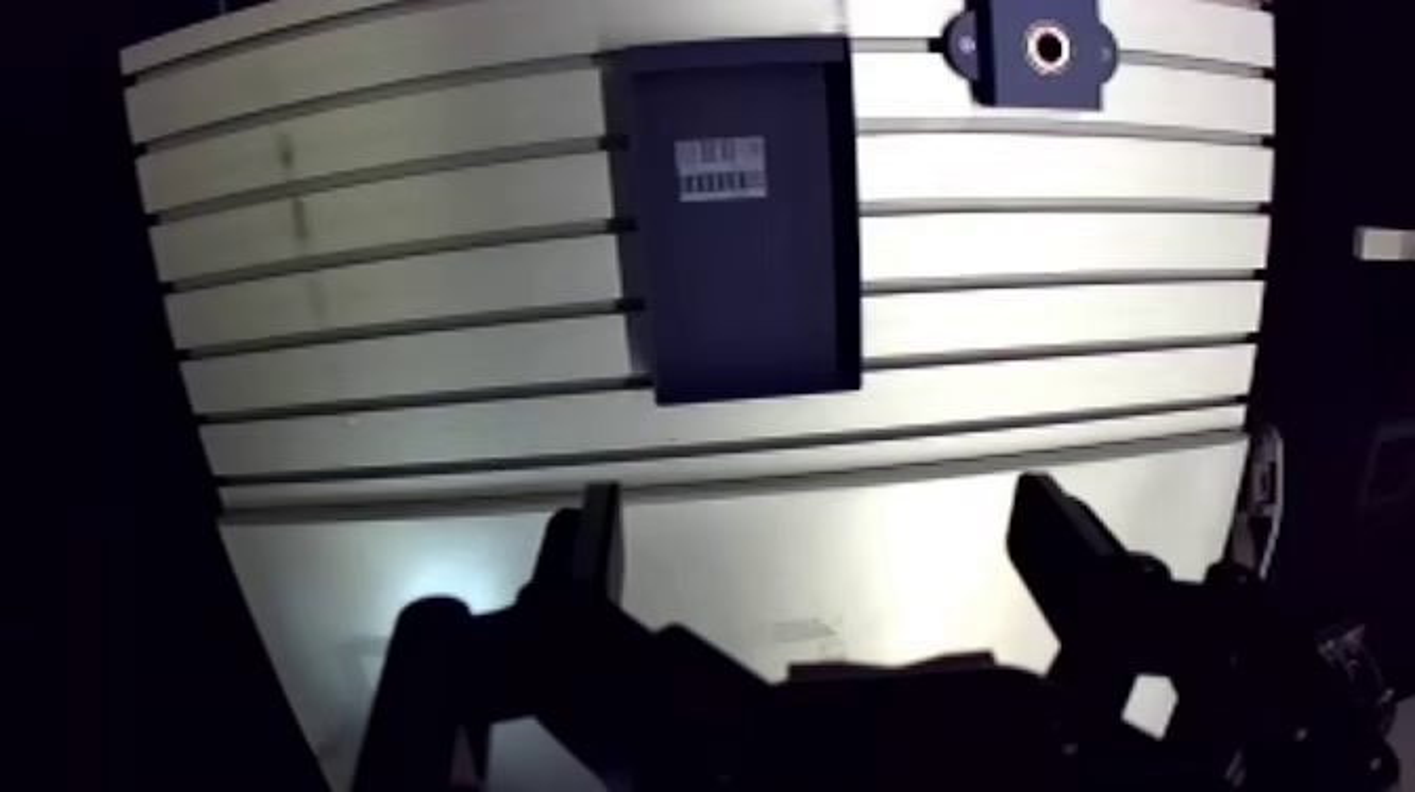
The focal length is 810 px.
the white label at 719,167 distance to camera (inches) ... 17.8
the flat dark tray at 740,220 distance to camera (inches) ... 18.3
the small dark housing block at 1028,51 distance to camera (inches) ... 16.0
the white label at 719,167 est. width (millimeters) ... 51
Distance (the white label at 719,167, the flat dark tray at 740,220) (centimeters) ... 3.4
